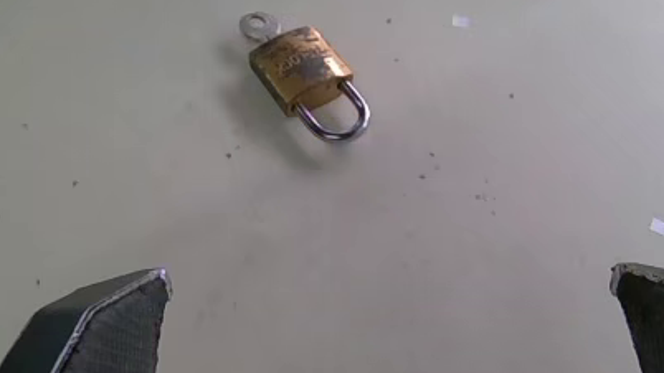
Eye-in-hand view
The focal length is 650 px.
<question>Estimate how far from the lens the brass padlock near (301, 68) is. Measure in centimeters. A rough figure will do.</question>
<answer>20</answer>
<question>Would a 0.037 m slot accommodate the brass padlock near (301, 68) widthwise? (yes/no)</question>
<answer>Yes.</answer>
